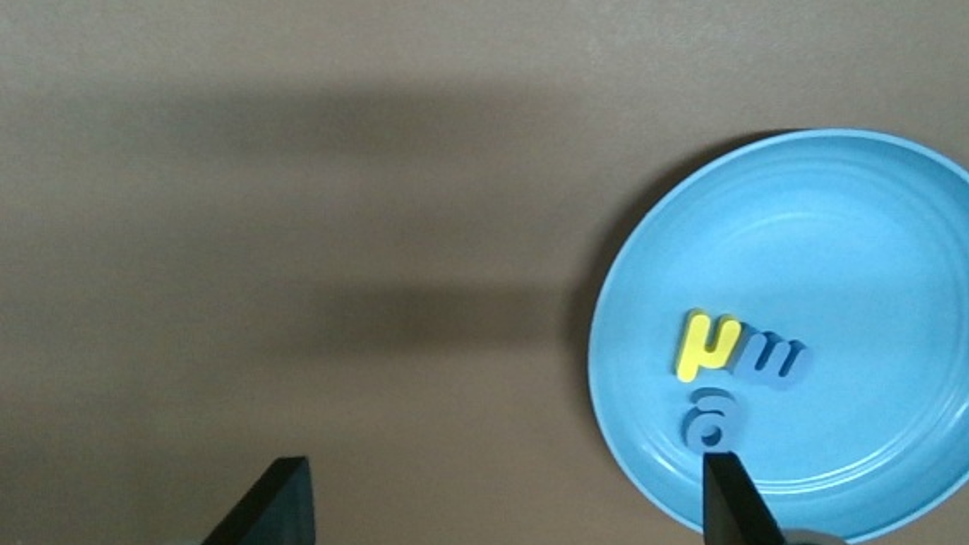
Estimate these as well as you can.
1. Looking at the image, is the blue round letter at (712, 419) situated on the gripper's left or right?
Right.
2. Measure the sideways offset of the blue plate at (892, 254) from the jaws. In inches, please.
Right by 6.5 in.
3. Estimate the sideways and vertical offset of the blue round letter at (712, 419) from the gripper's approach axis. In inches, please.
Right by 3.4 in, down by 1.9 in.
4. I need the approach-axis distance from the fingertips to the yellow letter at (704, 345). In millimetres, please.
Roughly 138 mm.
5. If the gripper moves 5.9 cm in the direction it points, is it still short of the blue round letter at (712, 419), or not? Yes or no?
Yes.
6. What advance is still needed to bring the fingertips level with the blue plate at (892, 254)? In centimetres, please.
Roughly 13.7 cm.
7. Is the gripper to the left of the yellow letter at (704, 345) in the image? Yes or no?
Yes.
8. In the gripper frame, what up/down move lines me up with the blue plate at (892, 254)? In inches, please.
Up by 1.2 in.
